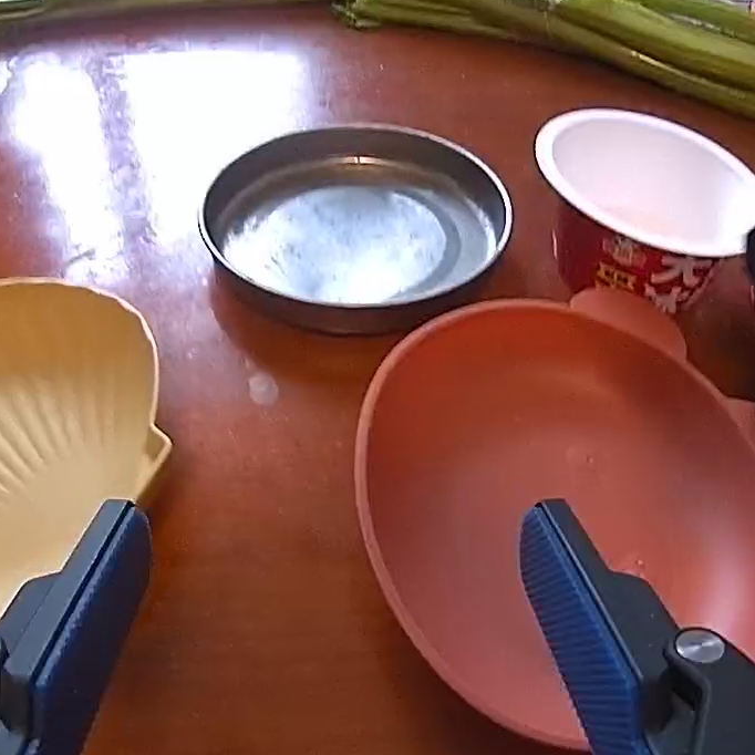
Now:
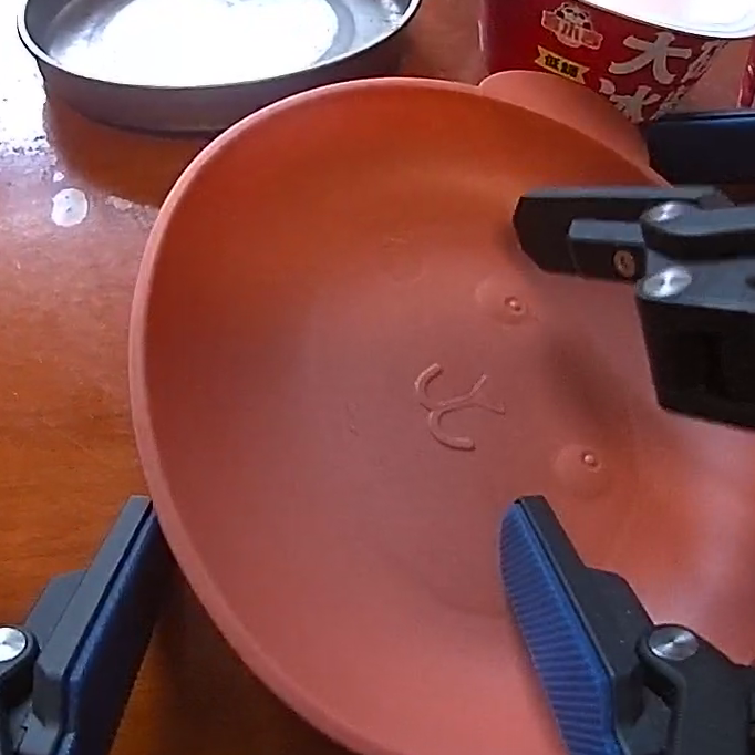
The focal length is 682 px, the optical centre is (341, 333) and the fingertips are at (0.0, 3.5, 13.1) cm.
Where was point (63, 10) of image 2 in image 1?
[226, 210]
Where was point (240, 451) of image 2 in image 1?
[426, 565]
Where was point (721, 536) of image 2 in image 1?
[723, 607]
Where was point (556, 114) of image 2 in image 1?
[623, 325]
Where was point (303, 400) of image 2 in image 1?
[456, 532]
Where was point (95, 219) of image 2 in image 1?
[286, 401]
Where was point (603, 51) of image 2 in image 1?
[647, 266]
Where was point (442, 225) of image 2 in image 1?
[547, 407]
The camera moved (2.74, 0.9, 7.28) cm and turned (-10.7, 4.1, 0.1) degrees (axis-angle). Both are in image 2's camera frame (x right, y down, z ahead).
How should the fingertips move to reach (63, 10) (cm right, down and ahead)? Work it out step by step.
In image 1: (226, 210)
Lens distortion: too large to triangulate
Estimated depth ~ 21.8 cm
Right of the camera ~ -10.4 cm
Down from the camera ~ -12.0 cm
Offset = (right, down, depth) - fingertips = (-10.4, -12.0, 21.8) - (0.0, 3.5, 13.1) = (-10.4, -15.5, 8.7) cm
Between the fingers? no
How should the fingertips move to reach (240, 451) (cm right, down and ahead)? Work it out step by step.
In image 1: (426, 565)
Lens distortion: small
Corrected for the turn = (426, 565) rotated by (10.7, -4.1, -0.1) degrees = (374, 429)
Disparity in x = 374 - 240 = 134 px
Pixels from centre = 374 - 341 = 33 px
Depth = (focal length * move right - pixels from centre * move ahead) / disparity = (682 * 2.74 - 33 * 7.28) / 134 = (1868.68 - 240.24) / 134 = 1628.44 / 134 = 12.2 cm
Right of the camera = (x - centre x) * depth / focal length = (240 - 341) * 12.2 / 682 = -1.8 cm
Down from the camera = (y - centre y) * depth / focal length = (451 - 333) * 12.2 / 682 = 2.1 cm
Offset = (right, down, depth) - fingertips = (-1.8, 2.1, 12.2) - (0.0, 3.5, 13.1) = (-1.8, -1.4, -0.9) cm
Between the fingers? maybe
